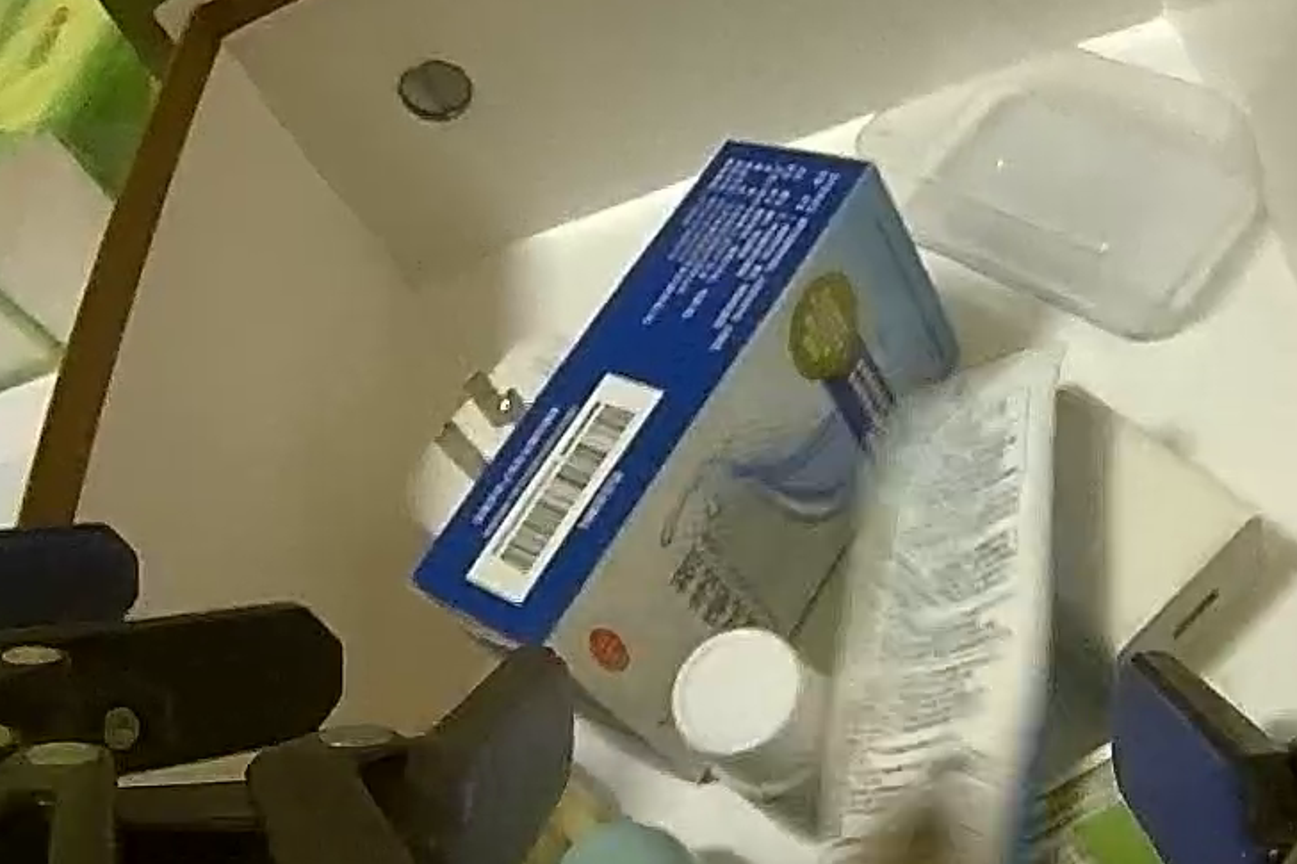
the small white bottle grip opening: 3 centimeters
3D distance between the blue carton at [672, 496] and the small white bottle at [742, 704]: 4 centimeters
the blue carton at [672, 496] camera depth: 25 centimeters
